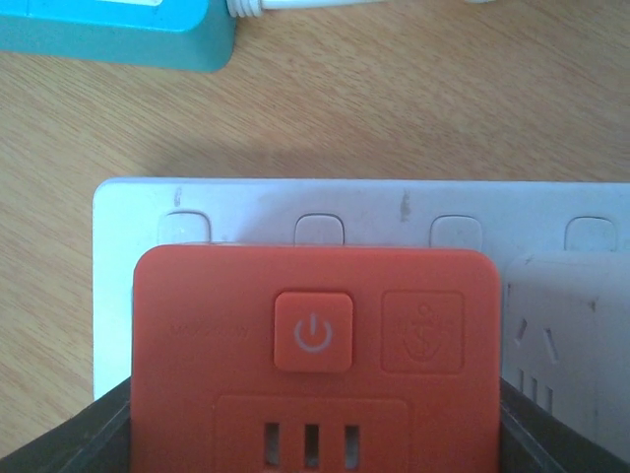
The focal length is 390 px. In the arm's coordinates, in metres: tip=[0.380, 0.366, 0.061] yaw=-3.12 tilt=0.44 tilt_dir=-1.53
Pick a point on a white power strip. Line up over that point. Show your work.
White power strip: pixel (515, 222)
Spot straight below the gripper: (314, 371)
Gap right in the picture ~ 0.061 m
Gap up in the picture ~ 0.037 m
Picture right, in the arm's axes = (cos(yaw), sin(yaw)) = (cos(-3.12), sin(-3.12)) = (-1.000, -0.022)
Picture up, in the arm's axes = (-sin(yaw), cos(yaw)) = (0.022, -1.000)
Move = gap right * picture right + gap up * picture up = 0.061 * (-1.000, -0.022) + 0.037 * (0.022, -1.000) = (-0.060, -0.038) m
New position = tip + move = (0.380, 0.366) + (-0.060, -0.038) = (0.320, 0.328) m
Distance to move = sqrt((-0.060)**2 + (-0.038)**2) = 0.071 m
Lined up already (within 0.02 m)? 0.071 >= 0.02, so no
